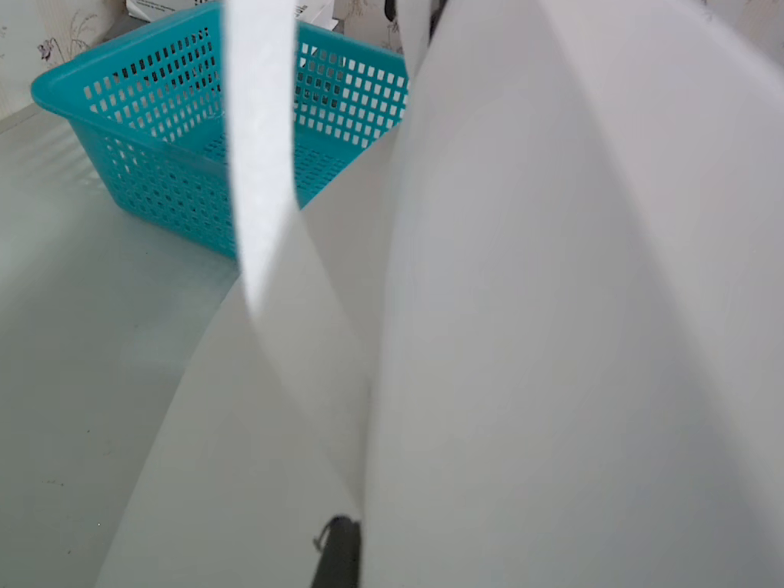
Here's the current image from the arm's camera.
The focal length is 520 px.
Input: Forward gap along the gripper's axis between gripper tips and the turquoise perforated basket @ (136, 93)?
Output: 15.8 inches
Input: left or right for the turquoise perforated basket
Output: Left
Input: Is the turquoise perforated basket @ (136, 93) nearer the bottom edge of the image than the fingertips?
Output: No
